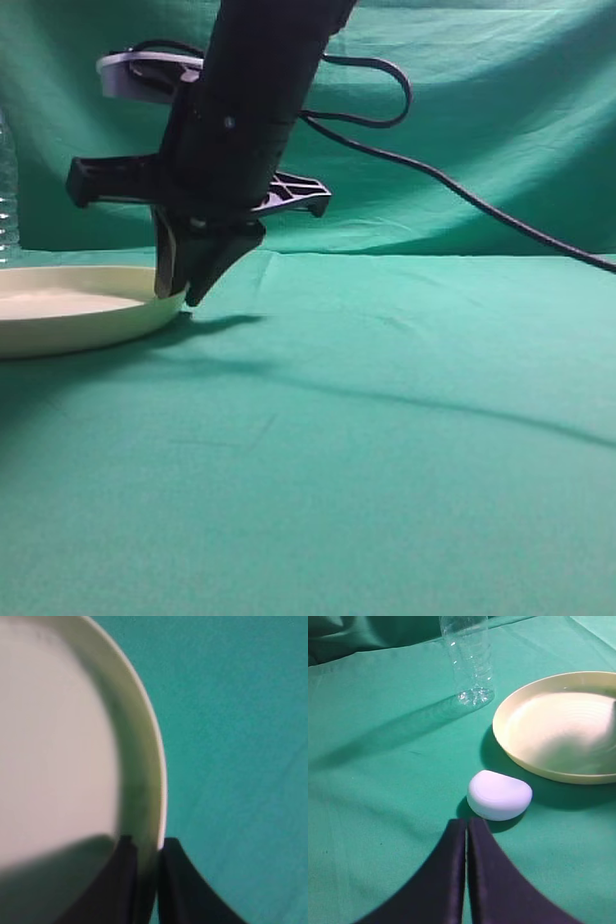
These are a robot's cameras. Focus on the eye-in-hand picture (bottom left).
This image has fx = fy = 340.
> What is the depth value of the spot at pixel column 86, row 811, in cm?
14.0
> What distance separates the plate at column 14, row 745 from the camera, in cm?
14.1
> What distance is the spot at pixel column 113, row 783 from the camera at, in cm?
14.4
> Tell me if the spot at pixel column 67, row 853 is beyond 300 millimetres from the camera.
Nope
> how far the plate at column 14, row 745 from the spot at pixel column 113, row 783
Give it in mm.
43
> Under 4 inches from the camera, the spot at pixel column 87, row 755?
Nope
